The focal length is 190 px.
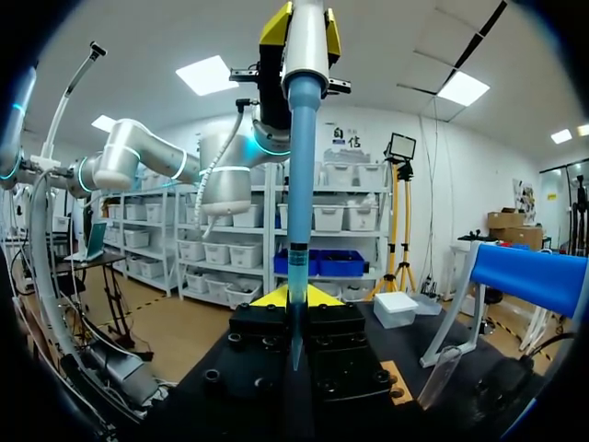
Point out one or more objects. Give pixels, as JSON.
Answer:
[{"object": "blue bar", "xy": [532, 274]}]

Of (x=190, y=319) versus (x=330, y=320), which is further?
(x=190, y=319)

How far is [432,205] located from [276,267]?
2133 millimetres

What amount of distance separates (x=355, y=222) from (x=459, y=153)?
2278 millimetres

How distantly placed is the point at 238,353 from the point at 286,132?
10.98 inches

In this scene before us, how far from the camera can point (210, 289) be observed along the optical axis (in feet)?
6.273

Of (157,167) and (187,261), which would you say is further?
(187,261)

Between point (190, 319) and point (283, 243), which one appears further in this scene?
point (283, 243)

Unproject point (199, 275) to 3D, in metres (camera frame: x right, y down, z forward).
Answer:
(-1.191, 0.726, 2.037)

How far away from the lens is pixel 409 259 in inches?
85.94

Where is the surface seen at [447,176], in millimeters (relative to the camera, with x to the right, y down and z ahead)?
(2151, -561, 2155)

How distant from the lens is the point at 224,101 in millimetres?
2219

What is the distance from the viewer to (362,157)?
2291mm

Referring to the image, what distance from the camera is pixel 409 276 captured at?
174.3 cm

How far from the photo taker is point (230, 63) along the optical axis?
1474mm

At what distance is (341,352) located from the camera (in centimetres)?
6.5

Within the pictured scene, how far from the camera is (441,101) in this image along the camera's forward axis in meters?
1.747

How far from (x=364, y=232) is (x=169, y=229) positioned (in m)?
2.692
